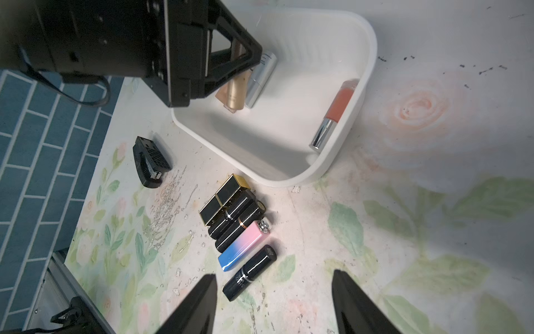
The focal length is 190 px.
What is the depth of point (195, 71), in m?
0.135
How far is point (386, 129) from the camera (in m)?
0.196
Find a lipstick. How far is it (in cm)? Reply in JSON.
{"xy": [264, 258], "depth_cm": 21.0}
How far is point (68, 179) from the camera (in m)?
0.504
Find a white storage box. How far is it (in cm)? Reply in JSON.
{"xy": [321, 43], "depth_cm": 22.3}
